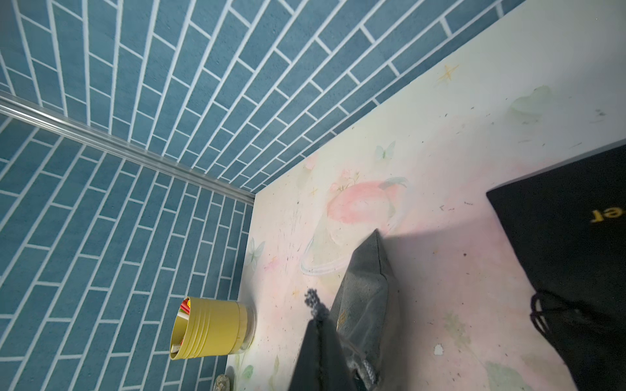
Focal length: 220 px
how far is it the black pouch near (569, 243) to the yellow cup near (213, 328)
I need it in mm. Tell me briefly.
roughly 564 mm
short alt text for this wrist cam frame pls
Tilted view of a stained work surface by a tiled wall
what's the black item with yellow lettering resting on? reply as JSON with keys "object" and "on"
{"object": "black item with yellow lettering", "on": "pale stained surface"}
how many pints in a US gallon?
There are 8 US pints in a US gallon.
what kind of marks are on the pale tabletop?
pink and greenish paint-like stains
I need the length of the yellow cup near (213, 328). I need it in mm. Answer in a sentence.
I'd say 184 mm.
